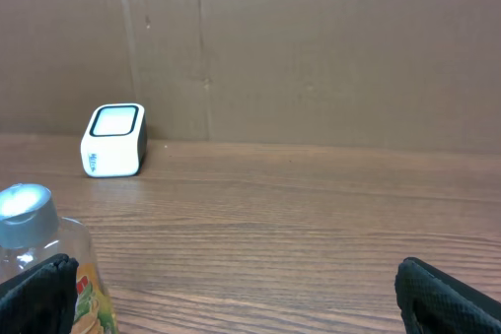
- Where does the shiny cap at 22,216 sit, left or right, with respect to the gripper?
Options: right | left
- left
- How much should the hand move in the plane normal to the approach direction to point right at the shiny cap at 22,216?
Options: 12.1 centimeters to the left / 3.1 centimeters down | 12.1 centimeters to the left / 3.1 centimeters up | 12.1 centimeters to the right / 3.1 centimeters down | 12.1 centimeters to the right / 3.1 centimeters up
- 12.1 centimeters to the left / 3.1 centimeters down
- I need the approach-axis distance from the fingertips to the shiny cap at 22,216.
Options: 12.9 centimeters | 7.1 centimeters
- 7.1 centimeters
